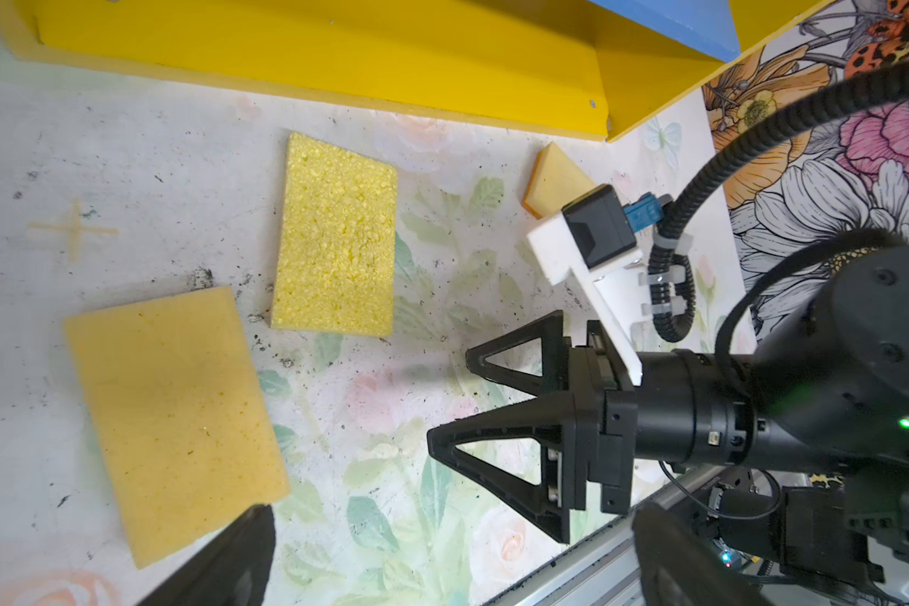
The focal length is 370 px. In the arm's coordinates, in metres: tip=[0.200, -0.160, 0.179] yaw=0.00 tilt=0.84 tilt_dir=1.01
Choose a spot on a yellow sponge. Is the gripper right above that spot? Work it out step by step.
Yellow sponge: pixel (332, 293)
Where the gripper would land: (318, 455)
Gap right in the picture ≈ -0.002 m
Gap up in the picture ≈ 0.096 m
Picture right, in the arm's axes = (cos(yaw), sin(yaw)) = (cos(0.00), sin(0.00)) = (1.000, 0.000)
Picture up, in the arm's axes = (-sin(yaw), cos(yaw)) = (0.000, 1.000)
Move = gap right × picture right + gap up × picture up = -0.002 × (1.000, 0.000) + 0.096 × (0.000, 1.000) = (-0.002, 0.096) m
New position = tip + move = (0.200, -0.160) + (-0.002, 0.096) = (0.198, -0.064) m
Distance to move = √((-0.002)² + 0.096²) = 0.096 m
Lined up (within 0.02 m)? 0.096 ≥ 0.02, so no
